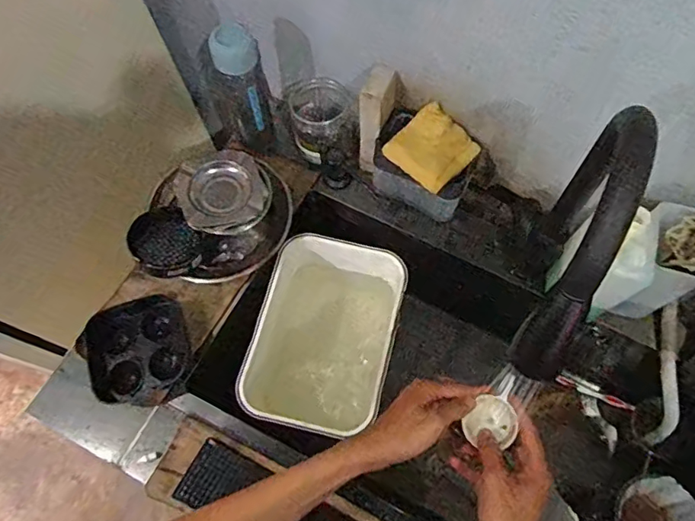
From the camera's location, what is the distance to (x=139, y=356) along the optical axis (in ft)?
2.316

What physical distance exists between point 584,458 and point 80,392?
31.98 inches

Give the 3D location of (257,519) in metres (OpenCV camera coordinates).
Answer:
(-0.085, 0.247, 0.491)

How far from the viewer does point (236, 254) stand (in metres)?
0.797

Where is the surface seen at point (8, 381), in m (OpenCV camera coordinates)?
(-1.123, 0.405, 1.767)

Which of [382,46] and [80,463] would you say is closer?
[382,46]

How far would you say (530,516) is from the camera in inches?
19.11

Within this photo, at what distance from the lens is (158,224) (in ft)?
2.499

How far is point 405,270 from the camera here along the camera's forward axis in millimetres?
784

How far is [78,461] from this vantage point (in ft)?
5.401

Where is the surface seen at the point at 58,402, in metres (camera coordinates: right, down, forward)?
(-0.381, 0.188, 0.698)

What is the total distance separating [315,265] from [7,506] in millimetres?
1419

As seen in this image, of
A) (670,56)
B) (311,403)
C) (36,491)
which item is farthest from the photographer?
(36,491)

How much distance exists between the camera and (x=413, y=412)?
0.531 meters

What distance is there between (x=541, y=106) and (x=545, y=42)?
0.290ft

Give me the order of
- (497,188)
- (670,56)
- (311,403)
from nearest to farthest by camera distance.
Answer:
(670,56)
(497,188)
(311,403)

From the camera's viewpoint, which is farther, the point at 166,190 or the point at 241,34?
the point at 166,190

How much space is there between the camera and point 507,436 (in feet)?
1.848

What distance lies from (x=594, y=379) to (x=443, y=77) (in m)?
0.578

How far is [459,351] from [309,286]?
0.926 feet

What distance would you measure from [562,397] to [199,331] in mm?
633

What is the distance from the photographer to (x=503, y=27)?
580mm

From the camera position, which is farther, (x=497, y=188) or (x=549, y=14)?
(x=497, y=188)
